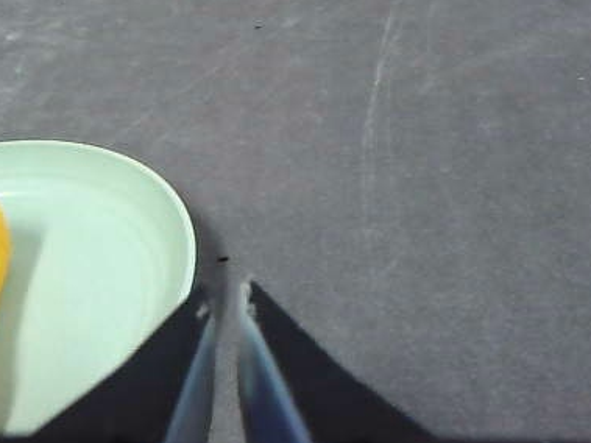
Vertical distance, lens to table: 21.3 cm
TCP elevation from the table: 11.6 cm
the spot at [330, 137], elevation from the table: 0.0 cm
